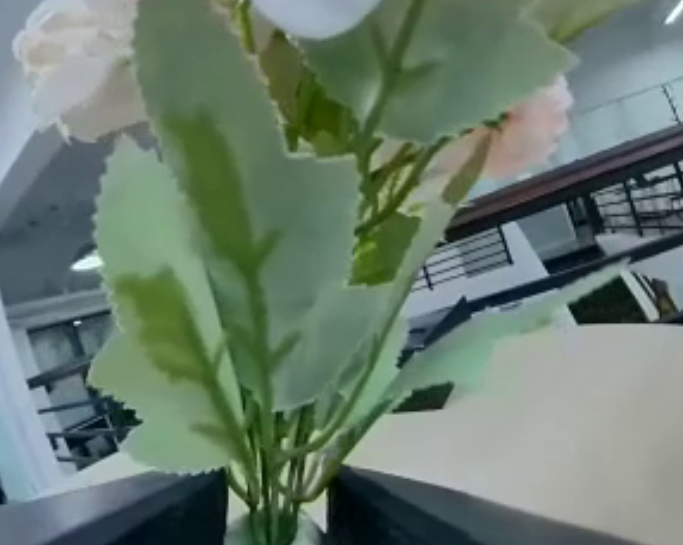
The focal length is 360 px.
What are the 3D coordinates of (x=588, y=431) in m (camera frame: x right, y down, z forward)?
(0.208, 0.128, 0.261)

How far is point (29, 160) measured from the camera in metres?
1.414

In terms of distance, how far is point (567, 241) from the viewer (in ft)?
16.243

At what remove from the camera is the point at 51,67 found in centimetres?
6.4

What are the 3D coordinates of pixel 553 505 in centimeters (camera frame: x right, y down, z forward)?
(14.4, 15.0, 20.0)

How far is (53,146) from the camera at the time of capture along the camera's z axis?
4.664 feet

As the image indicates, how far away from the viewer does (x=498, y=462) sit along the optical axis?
269 millimetres

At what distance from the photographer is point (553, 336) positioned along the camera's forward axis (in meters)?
0.492

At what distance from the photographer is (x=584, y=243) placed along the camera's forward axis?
494.2cm

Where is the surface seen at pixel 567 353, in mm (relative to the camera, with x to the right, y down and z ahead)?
(286, 99, 422)

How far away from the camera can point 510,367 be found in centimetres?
44.8

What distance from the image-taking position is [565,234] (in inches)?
192.78

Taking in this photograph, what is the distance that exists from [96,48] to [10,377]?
2.288m
